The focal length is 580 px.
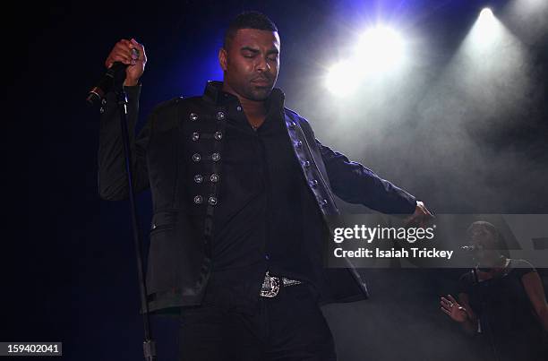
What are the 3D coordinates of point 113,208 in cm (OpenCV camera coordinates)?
(-141, 24, 512)

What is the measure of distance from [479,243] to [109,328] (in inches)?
128

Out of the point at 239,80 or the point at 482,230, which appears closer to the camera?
the point at 239,80

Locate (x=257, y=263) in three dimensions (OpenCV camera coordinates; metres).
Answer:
(-0.06, 0.29, 2.01)

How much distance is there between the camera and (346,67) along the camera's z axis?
5922 mm

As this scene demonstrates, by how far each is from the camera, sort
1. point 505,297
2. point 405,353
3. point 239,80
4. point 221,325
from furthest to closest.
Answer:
point 405,353 → point 505,297 → point 239,80 → point 221,325

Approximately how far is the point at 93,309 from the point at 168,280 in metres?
3.34

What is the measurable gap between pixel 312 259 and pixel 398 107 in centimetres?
401

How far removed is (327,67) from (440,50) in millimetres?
1150

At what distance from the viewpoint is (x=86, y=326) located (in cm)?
499

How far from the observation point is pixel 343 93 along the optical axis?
19.4 feet

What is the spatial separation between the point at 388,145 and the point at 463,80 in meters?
0.97

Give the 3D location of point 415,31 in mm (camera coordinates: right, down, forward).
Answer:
(1421, -1498, 5895)

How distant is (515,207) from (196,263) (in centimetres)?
463

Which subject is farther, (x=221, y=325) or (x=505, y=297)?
(x=505, y=297)

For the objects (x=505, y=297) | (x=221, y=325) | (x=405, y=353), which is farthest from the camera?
(x=405, y=353)

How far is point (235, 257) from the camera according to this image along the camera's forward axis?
2012 millimetres

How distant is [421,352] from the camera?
5.72 m

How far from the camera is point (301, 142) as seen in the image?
242 cm

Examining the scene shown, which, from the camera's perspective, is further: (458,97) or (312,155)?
(458,97)

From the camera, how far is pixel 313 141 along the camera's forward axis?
8.49 ft

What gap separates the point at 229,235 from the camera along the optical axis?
6.73 feet

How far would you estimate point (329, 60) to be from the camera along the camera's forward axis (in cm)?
586
